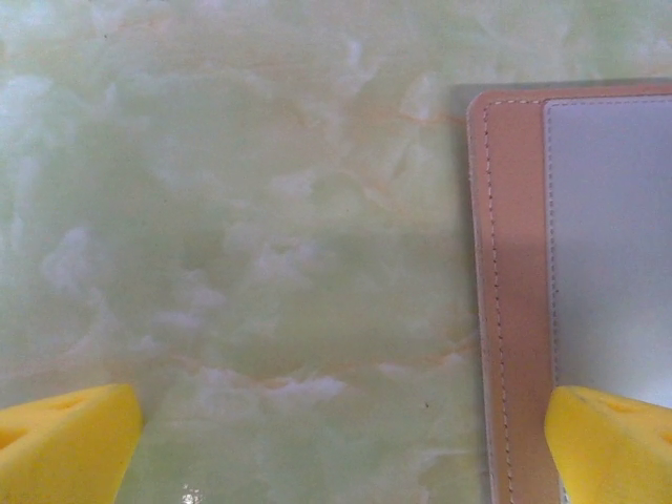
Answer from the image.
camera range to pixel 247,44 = 101 millimeters
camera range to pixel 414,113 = 102 millimeters
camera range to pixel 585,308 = 95 millimeters
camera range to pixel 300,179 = 100 millimeters
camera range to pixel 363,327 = 99 millimeters
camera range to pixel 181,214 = 98 millimeters
